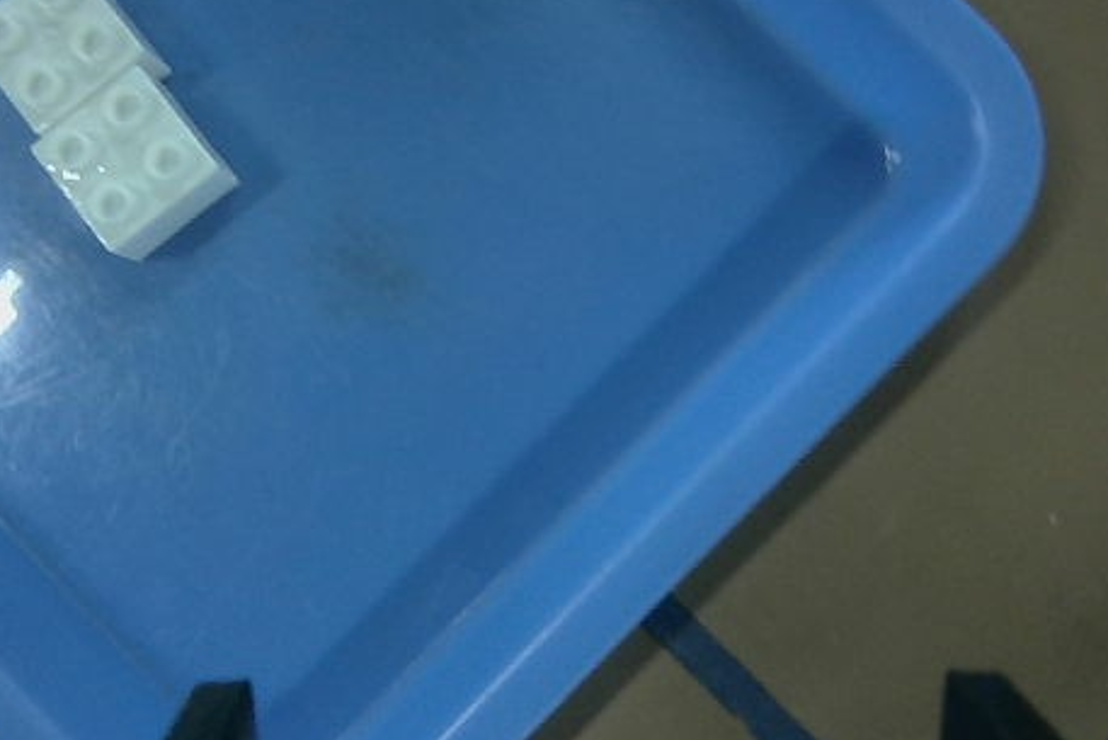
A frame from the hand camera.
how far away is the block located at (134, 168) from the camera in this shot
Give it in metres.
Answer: approx. 0.262 m
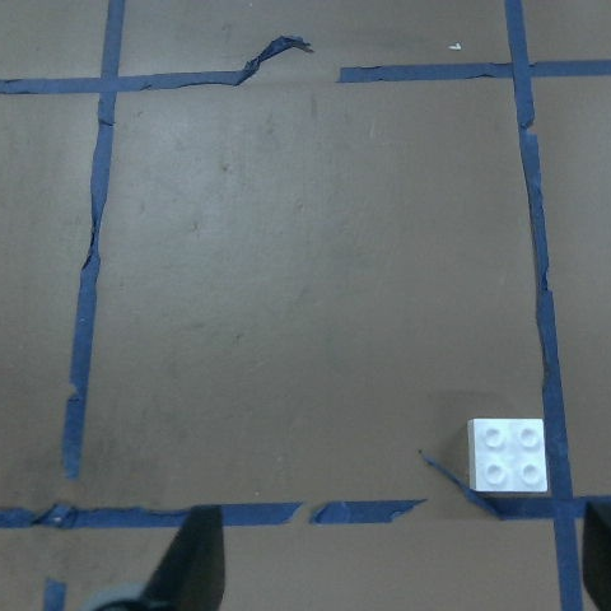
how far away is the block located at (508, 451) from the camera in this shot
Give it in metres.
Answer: approx. 0.267 m
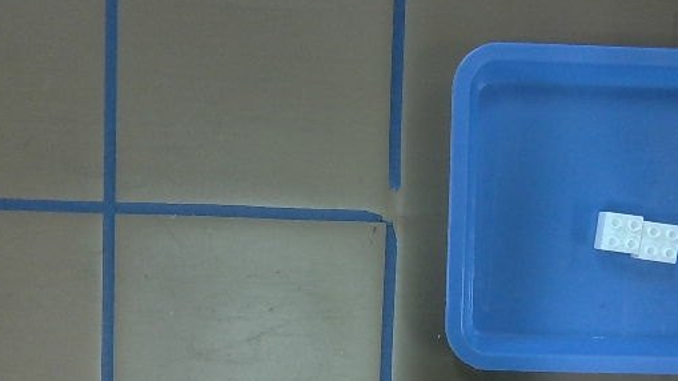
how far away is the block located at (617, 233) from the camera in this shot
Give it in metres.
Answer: approx. 0.518 m
